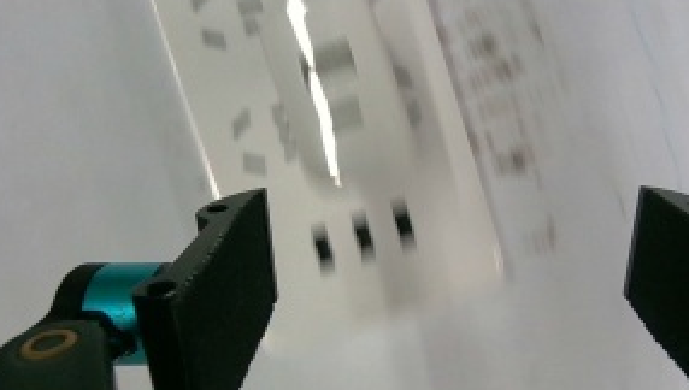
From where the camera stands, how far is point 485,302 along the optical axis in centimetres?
20.2

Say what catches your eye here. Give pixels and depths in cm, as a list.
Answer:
- strip (348,104): 17.6 cm

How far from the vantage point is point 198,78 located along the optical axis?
0.179m

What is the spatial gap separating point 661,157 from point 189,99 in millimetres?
179

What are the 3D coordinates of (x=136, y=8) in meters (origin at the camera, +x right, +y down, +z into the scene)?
(-0.077, -0.069, 0.207)

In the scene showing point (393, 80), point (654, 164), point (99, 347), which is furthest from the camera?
point (654, 164)

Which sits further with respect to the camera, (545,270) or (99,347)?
(545,270)

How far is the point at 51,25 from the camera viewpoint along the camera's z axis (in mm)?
209

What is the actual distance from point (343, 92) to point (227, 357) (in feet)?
0.371

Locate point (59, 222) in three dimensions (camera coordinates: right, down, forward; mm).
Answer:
(-108, 11, 210)

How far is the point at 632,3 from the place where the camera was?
0.198 m

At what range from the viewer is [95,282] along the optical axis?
0.268ft

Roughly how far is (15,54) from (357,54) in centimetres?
13.0

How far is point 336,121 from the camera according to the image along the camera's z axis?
0.578ft

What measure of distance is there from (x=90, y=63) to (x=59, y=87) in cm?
1.5

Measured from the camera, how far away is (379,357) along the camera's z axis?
0.670ft

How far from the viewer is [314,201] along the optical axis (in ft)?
0.579

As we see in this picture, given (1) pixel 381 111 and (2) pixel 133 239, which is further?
(2) pixel 133 239
